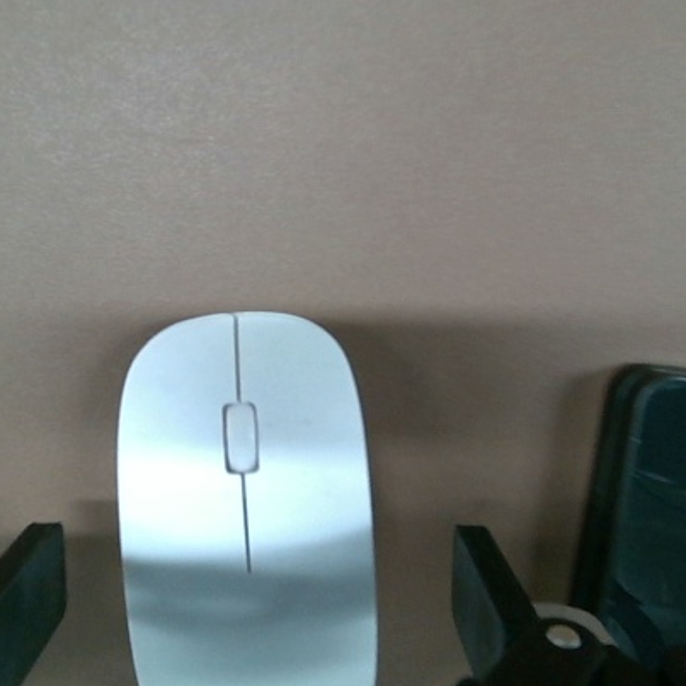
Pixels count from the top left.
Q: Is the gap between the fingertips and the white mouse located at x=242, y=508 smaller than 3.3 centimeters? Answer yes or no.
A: Yes
